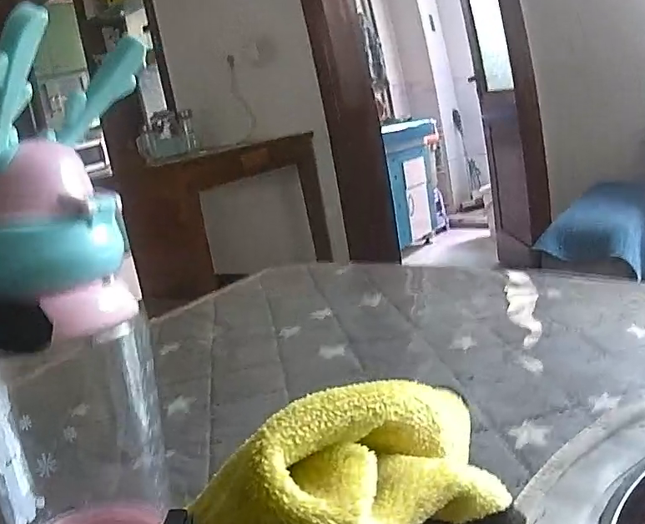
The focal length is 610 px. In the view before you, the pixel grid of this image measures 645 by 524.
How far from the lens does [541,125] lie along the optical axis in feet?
6.488

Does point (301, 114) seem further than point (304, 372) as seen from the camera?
Yes

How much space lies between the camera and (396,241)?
2.705 meters

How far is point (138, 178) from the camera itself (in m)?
2.039

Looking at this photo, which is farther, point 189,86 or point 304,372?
point 189,86

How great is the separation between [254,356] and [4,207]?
0.987ft

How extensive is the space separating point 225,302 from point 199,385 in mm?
213

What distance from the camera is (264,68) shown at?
259.8 cm

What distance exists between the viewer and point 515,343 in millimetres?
421

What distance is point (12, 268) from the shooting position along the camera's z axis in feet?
0.607

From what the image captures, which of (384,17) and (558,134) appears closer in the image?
(558,134)

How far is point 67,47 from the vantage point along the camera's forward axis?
11.833ft

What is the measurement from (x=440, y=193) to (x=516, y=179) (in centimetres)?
132.7

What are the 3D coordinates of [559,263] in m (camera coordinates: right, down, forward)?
(0.484, -0.013, 1.212)

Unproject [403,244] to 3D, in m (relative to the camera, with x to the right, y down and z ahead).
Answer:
(0.411, -0.093, 3.159)

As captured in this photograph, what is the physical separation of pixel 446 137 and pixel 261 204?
183.6 cm

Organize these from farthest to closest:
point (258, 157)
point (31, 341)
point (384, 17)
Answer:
point (384, 17) → point (258, 157) → point (31, 341)

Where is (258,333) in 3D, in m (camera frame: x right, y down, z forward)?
(-0.054, 0.060, 0.525)

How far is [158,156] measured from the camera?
2.628 m

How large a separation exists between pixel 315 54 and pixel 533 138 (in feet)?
3.072

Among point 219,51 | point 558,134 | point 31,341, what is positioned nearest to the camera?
point 31,341

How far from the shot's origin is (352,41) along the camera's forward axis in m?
2.541

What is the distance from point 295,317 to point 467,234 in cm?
322.1
